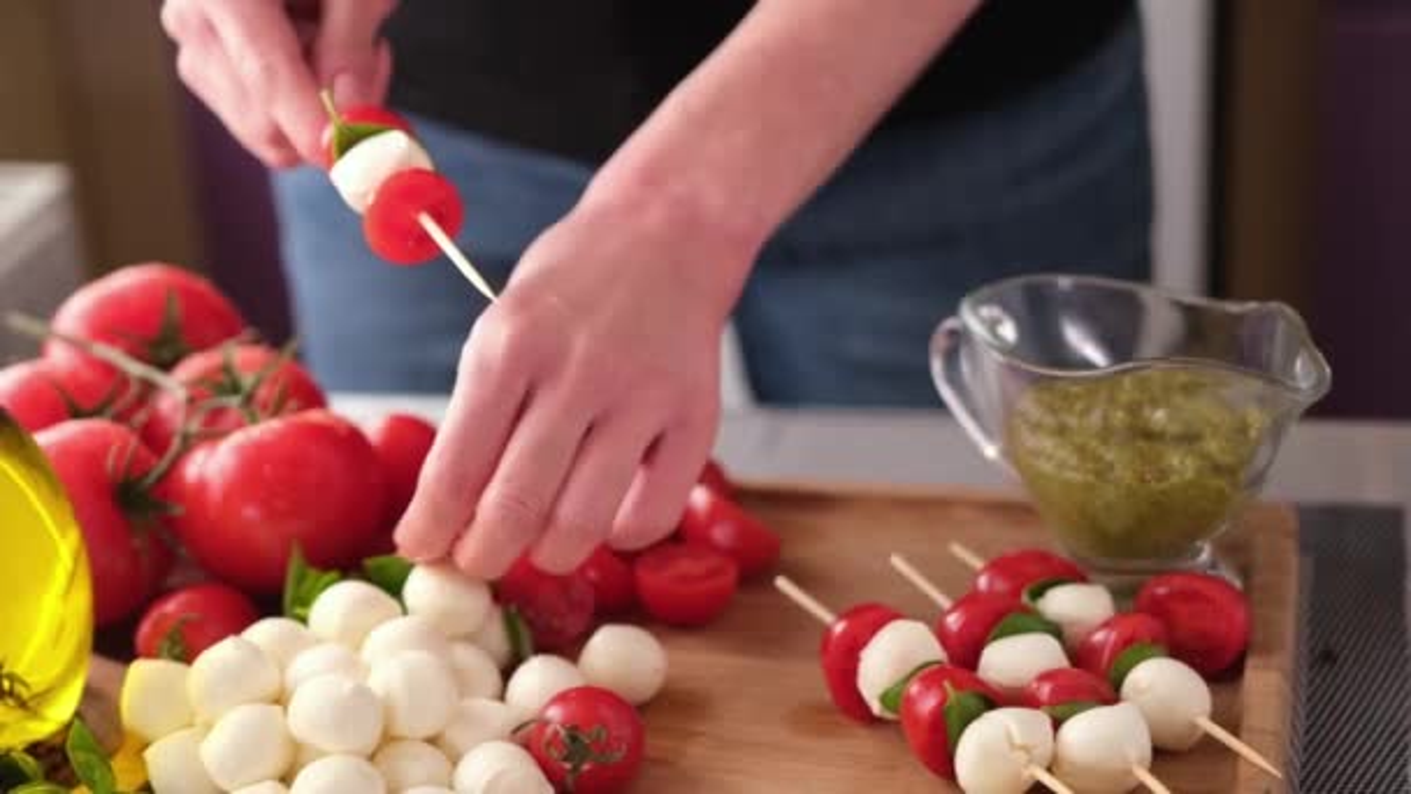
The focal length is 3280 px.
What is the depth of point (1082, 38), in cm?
130.3
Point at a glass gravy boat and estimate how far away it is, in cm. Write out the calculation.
Pixel: (1126, 409)
Opposite edges: (931, 367), (1279, 437)
Span in the image = √((1279 - 931)² + (437 - 367)²) = 355 px
Physical span ≈ 11.3 cm
Depth = focal length × physical span / span in the image = 3280 × 11.3 / 355 = 104.4 cm
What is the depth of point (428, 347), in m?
1.371
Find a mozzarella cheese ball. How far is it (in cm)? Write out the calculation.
Pixel: (337, 716)
Opposite edges: (291, 699), (381, 730)
Span in the image = √((381 - 291)² + (730 - 699)²) = 95 px
Physical span ≈ 2.8 cm
Depth = focal length × physical span / span in the image = 3280 × 2.8 / 95 = 96.7 cm
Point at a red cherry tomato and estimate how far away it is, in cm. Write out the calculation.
Pixel: (1198, 618)
Opposite edges: (1152, 579), (1242, 655)
Span in the image = √((1242 - 1152)² + (655 - 579)²) = 118 px
Physical span ≈ 3.7 cm
Depth = focal length × physical span / span in the image = 3280 × 3.7 / 118 = 102.8 cm
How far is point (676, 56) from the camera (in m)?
1.256
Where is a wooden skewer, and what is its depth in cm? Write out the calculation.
Pixel: (456, 254)
Opposite edges: (421, 212), (493, 302)
Span in the image = √((493 - 421)² + (302 - 212)²) = 115 px
Physical span ≈ 3.5 cm
Depth = focal length × physical span / span in the image = 3280 × 3.5 / 115 = 99.8 cm
